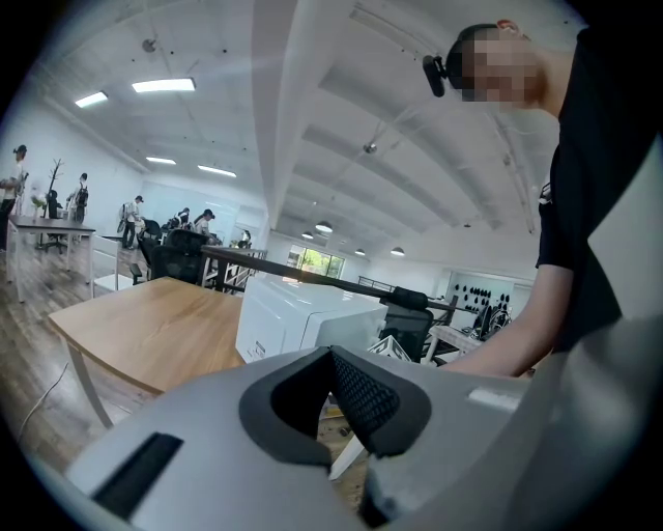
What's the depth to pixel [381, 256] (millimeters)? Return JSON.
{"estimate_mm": 5814}
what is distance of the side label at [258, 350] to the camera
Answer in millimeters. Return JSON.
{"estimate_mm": 352}
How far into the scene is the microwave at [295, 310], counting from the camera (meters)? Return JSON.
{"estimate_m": 0.297}
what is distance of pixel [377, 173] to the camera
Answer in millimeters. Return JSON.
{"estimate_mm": 3328}
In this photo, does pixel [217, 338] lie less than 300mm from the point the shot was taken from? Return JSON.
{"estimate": false}
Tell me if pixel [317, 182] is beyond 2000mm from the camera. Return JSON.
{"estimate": true}
